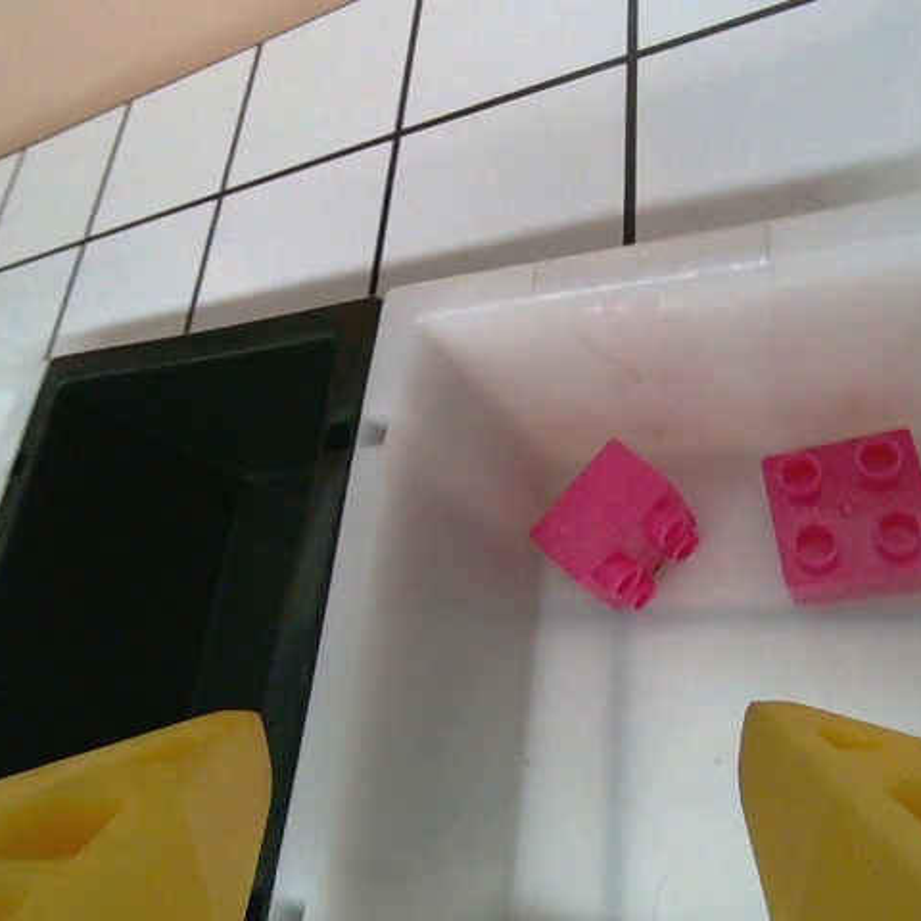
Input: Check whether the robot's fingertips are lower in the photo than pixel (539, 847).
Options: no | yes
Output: no
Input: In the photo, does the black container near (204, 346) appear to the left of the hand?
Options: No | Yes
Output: Yes
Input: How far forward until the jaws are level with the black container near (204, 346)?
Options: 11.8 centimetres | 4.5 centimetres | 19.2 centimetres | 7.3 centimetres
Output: 11.8 centimetres
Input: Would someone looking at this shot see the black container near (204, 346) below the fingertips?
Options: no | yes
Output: no
